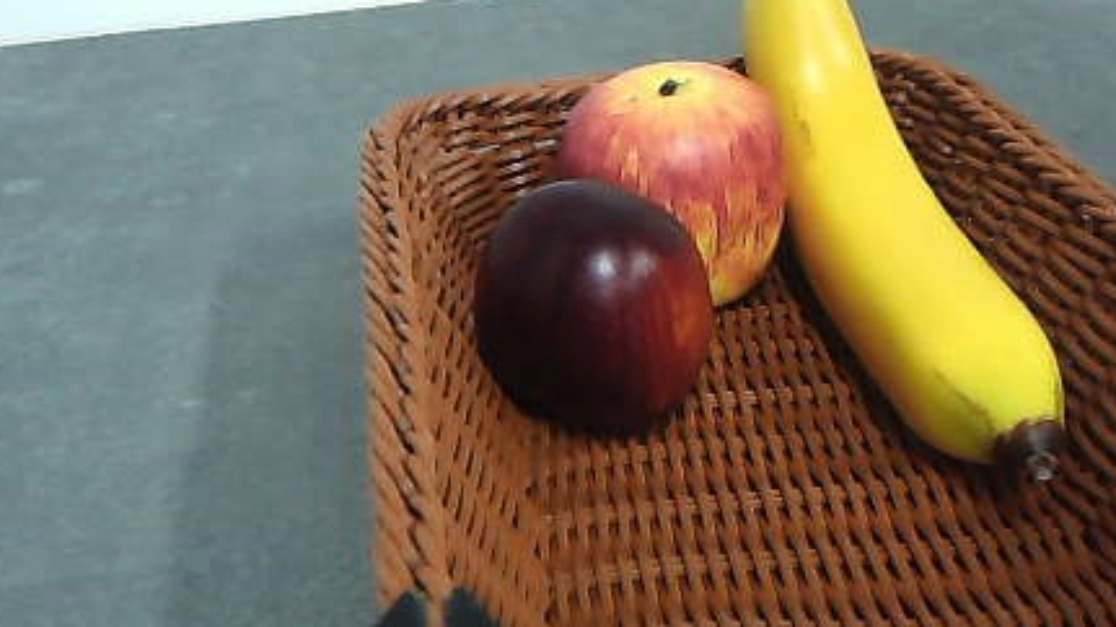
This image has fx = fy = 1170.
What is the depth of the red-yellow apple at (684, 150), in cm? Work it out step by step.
Actual size ≈ 6.9 cm
Endpoints: (604, 81), (779, 232)
Size in pixels = √((779 - 604)² + (232 - 81)²) = 231 px
Distance = focal length × actual size / size in pixels = 1170 × 6.9 / 231 = 34.9 cm
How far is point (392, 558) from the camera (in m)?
0.215
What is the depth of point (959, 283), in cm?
30.3
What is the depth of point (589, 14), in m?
0.671
